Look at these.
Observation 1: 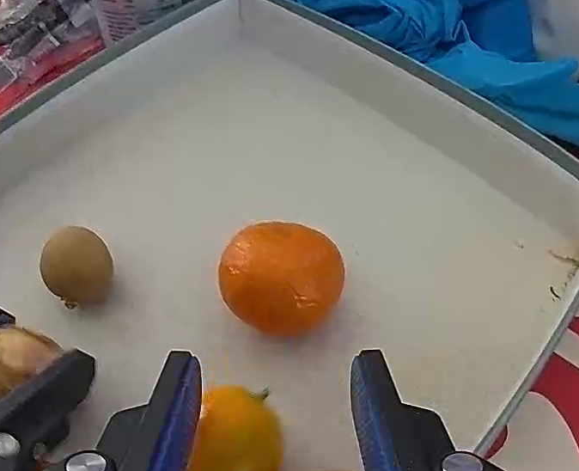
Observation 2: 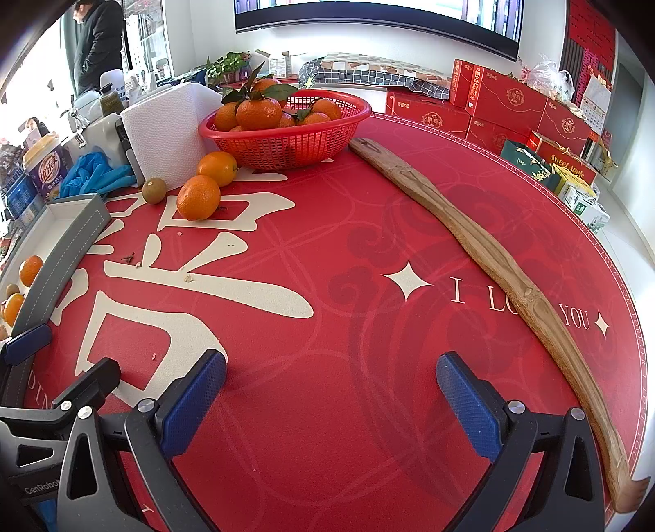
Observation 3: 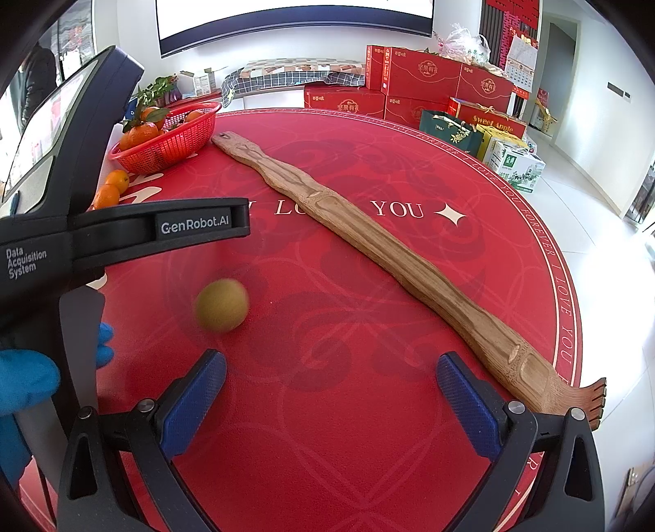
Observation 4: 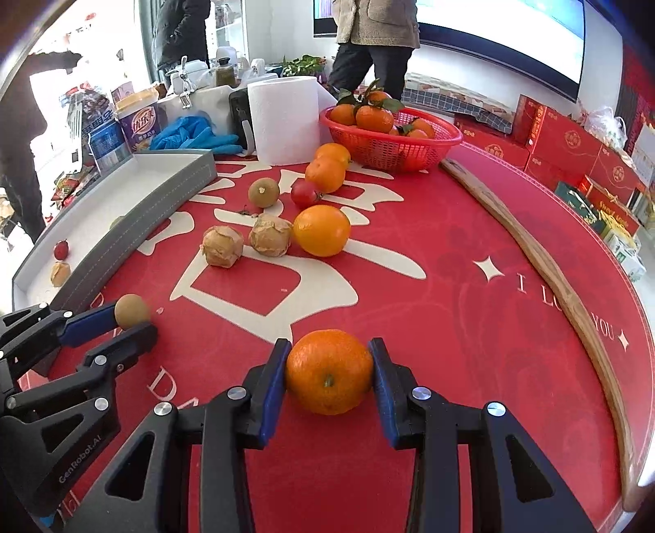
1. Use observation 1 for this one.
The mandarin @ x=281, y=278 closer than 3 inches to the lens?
No
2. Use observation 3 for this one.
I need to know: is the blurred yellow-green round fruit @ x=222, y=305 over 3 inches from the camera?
Yes
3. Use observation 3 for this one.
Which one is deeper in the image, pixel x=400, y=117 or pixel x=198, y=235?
Pixel x=400, y=117
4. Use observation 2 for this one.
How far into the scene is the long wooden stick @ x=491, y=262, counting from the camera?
5.5 inches
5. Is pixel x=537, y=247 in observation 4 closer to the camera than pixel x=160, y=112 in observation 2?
No
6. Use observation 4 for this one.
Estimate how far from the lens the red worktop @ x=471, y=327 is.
5.3 inches
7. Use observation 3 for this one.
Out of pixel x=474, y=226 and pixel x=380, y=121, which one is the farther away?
Pixel x=380, y=121
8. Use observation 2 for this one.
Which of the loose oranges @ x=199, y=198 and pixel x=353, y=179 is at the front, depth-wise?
The loose oranges @ x=199, y=198
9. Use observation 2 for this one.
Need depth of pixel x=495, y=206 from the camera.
7.5 inches
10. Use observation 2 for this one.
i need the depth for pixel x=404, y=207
7.2 inches
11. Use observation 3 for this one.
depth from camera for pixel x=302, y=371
4.4 inches
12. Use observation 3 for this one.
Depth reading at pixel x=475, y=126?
39.5 inches
